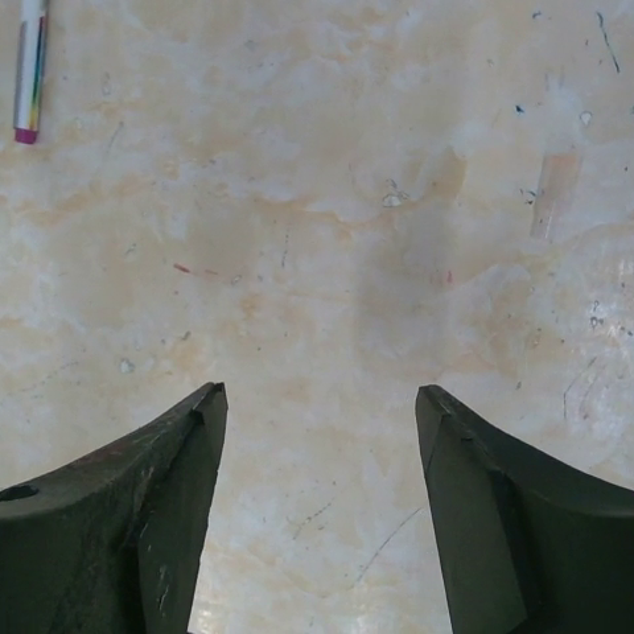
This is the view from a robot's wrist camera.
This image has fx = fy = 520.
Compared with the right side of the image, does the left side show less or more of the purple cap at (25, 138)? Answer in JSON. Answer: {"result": "more"}
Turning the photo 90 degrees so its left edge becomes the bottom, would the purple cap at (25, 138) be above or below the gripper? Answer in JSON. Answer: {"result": "below"}
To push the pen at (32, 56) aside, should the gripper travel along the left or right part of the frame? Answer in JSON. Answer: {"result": "left"}
